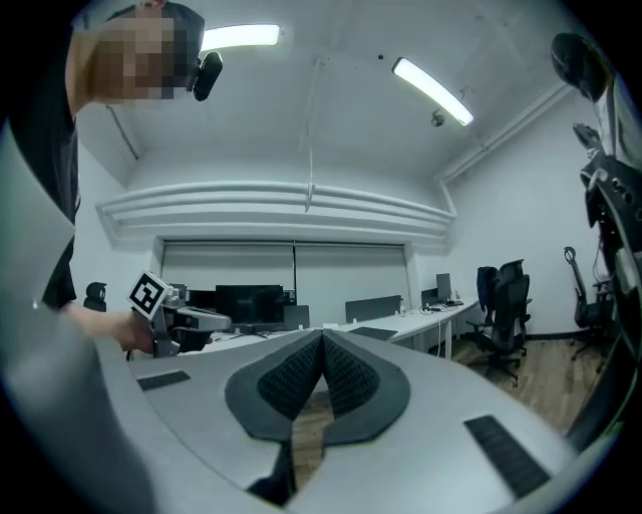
**Question:** How far away does the spot at pixel <294, 208> sit from the point where this was shot?
**Answer:** 1.69 m

**Question:** I want to know how far the spot at pixel <198, 227> is from the camera.
**Answer:** 1.46 m

**Question:** the depth at the spot at pixel <359, 122>?
**Answer:** 1.67 m

